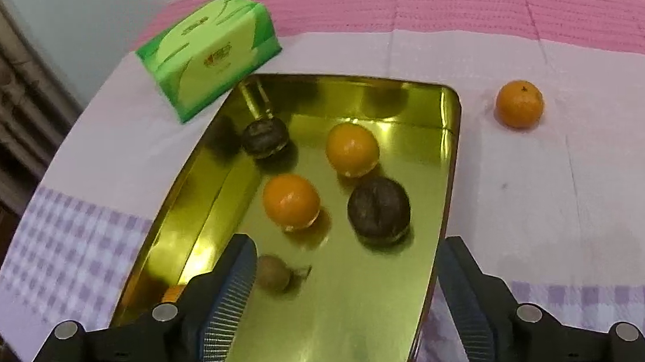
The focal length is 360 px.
Camera-relative depth: does the green tissue box at column 222, row 41 move closer or farther to get to the gold tin tray at column 351, row 322?
closer

Keeping the green tissue box at column 222, row 41 where it is, which way must the dark brown fruit at column 377, row 206 be moved to reach it, right or left?
left

In this photo, which way must the green tissue box at column 222, row 41 travel vertically to reach the dark brown fruit at column 377, row 206: up or down?
down

As the camera sees it, how much left or right, up or down, and forward or back does the gold tin tray at column 351, row 322 need to travel to get to the dark brown fruit at column 377, row 206? Use mm. Count right and down and forward as positive.
(16, -70, 14)

Is the dark brown fruit at column 377, row 206 too broad to fit between fingers with a 80 mm opening?
no

Which is it in the photo: is the dark brown fruit at column 377, row 206 to the left or to the right of the small orange at column 520, row 104?
left

To put the small orange at column 520, row 104 at the gold tin tray at column 351, row 322, which way in the frame must it move? Answer with up or down.
down

